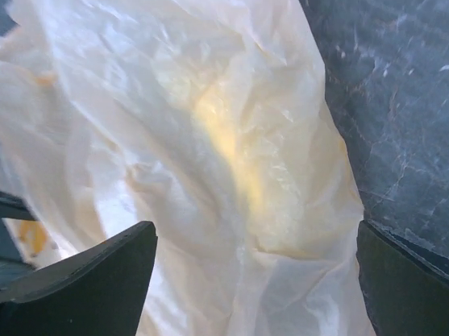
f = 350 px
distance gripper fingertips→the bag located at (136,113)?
about 9.6cm
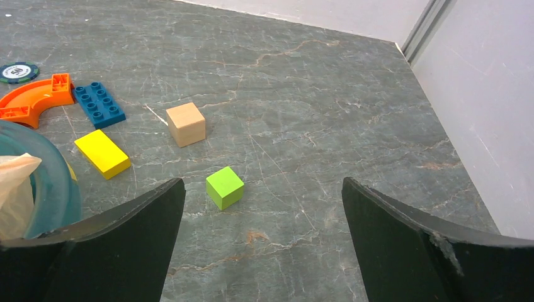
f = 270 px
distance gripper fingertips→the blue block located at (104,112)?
about 22.6cm
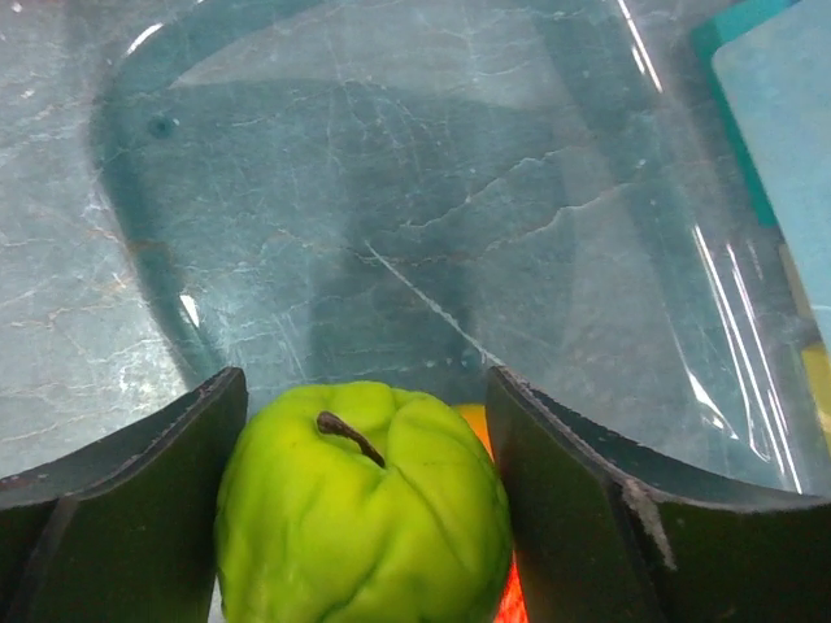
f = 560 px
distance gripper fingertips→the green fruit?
about 6.0cm
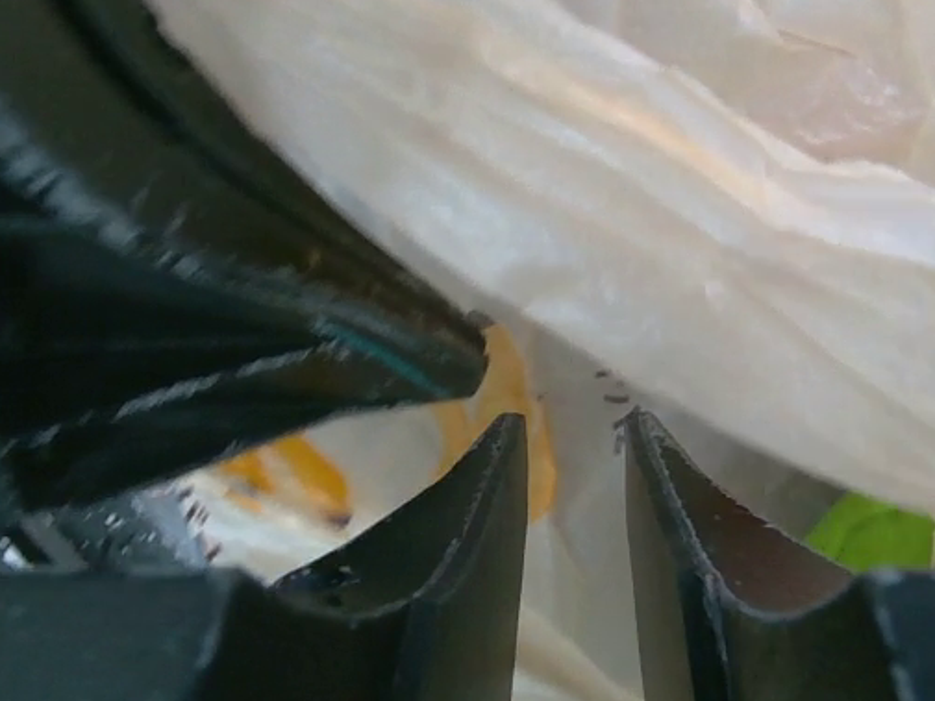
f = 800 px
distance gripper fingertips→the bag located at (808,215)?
about 6.7cm
